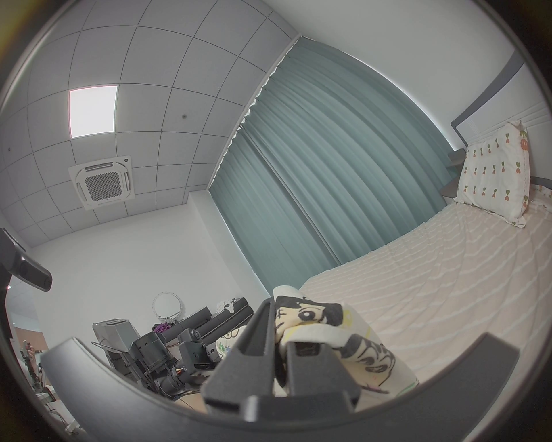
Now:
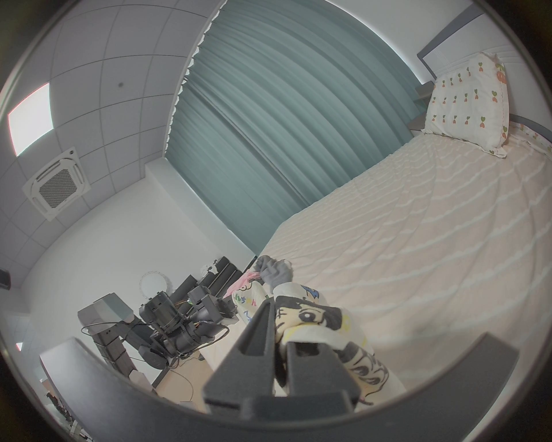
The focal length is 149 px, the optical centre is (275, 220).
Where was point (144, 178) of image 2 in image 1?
[185, 204]
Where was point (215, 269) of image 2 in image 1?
[232, 308]
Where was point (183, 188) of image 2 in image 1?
[219, 223]
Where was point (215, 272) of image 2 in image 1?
[231, 311]
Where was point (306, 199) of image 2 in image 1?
[338, 258]
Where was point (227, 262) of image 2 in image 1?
[245, 304]
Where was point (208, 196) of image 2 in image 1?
[241, 236]
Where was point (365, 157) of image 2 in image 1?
[400, 224]
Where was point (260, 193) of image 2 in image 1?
[293, 244]
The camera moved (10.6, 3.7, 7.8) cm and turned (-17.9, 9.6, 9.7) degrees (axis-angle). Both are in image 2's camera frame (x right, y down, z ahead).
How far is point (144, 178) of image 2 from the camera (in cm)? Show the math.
In image 1: (185, 204)
Lens distortion: too large to triangulate
Depth ≈ 239.1 cm
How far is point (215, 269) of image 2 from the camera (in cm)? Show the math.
In image 1: (232, 308)
Lens distortion: too large to triangulate
Depth ≈ 235.4 cm
